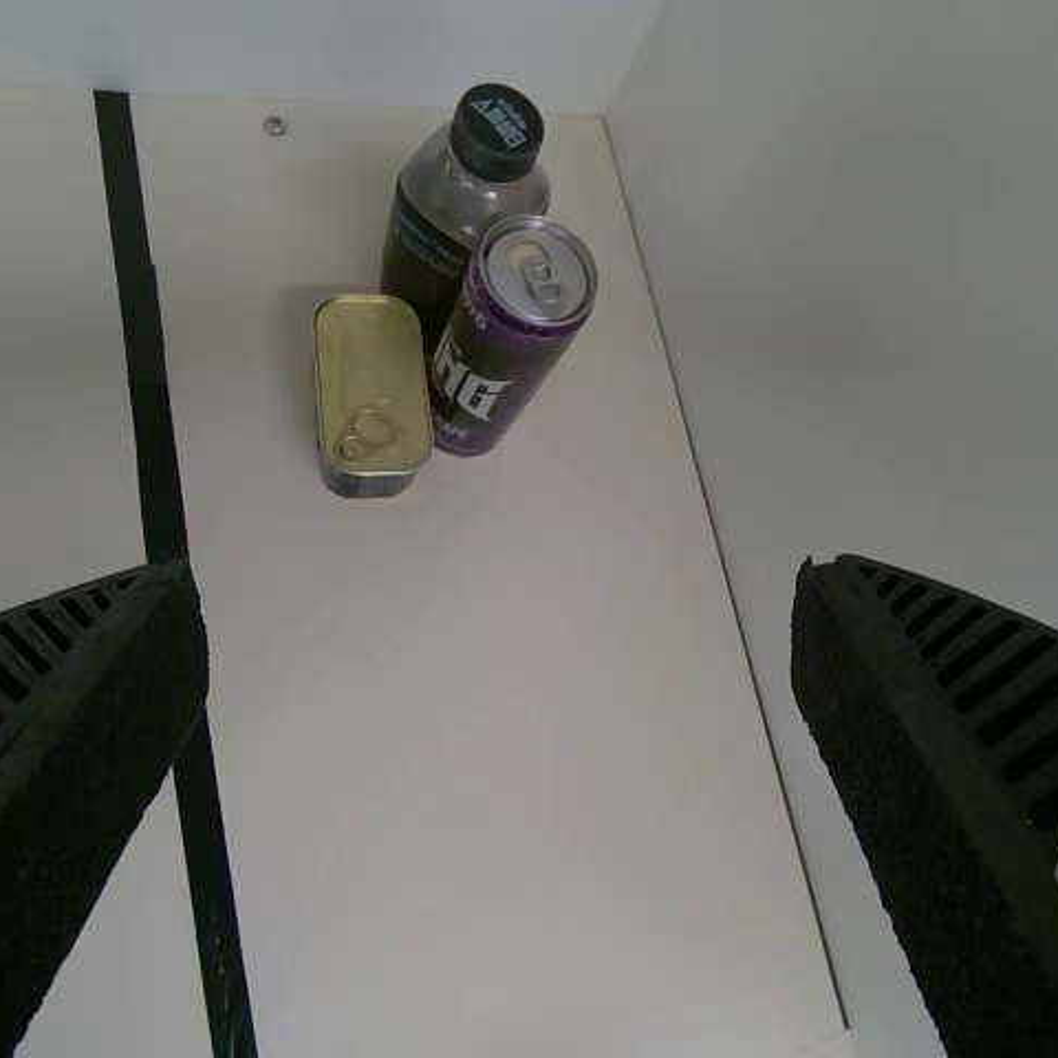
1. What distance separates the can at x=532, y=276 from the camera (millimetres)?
Around 372 mm.
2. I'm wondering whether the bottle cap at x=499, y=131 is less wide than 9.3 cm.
Yep.
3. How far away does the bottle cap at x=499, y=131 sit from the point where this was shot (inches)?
It's about 14.6 in away.
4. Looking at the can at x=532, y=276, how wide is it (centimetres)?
That'd be about 5.2 cm.
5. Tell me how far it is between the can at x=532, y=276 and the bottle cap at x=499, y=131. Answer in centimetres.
About 6.4 cm, straight-line.
